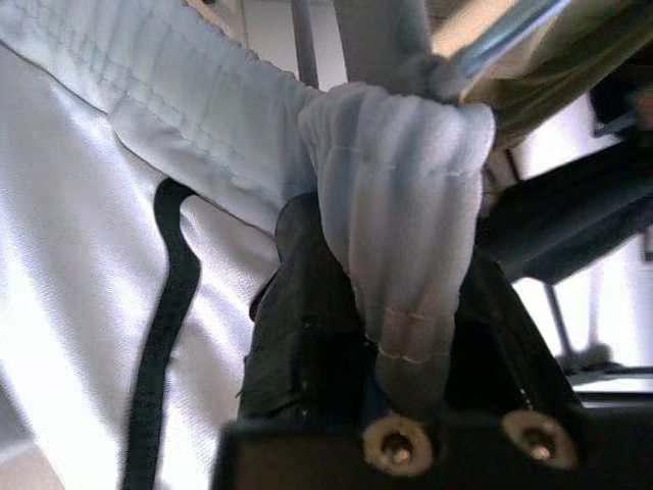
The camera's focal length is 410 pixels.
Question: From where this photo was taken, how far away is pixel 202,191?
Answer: ~0.100 meters

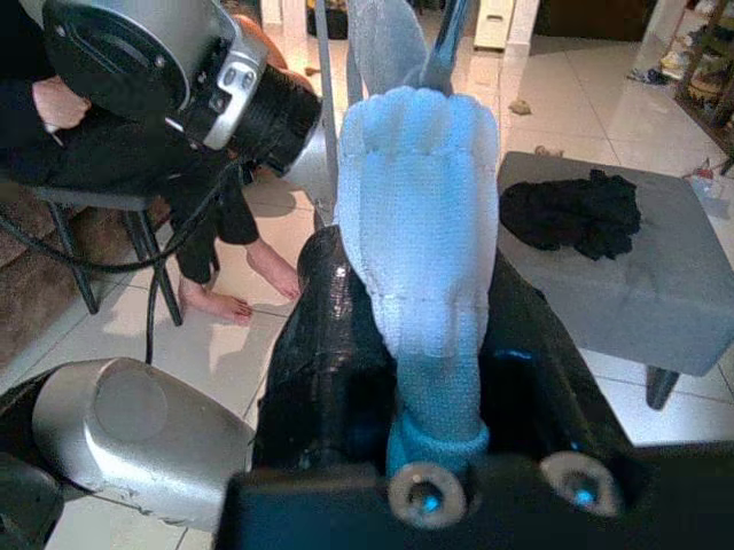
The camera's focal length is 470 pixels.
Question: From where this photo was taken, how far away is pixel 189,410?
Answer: ~0.319 meters

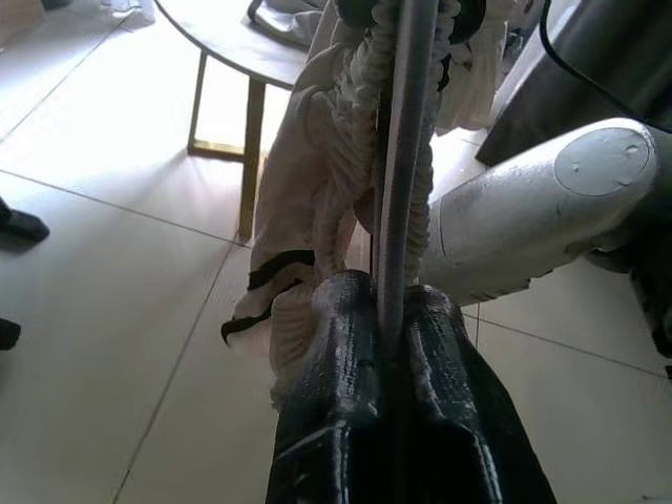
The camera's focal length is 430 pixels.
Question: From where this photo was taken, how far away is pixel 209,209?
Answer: ~0.971 meters

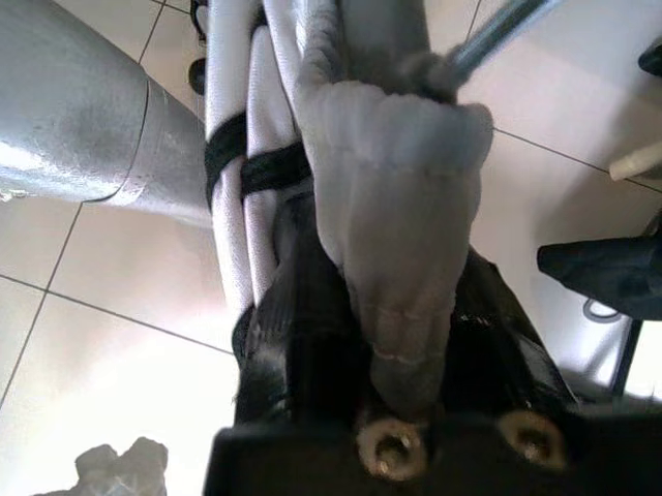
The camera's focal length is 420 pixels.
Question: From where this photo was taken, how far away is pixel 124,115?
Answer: ~0.219 meters

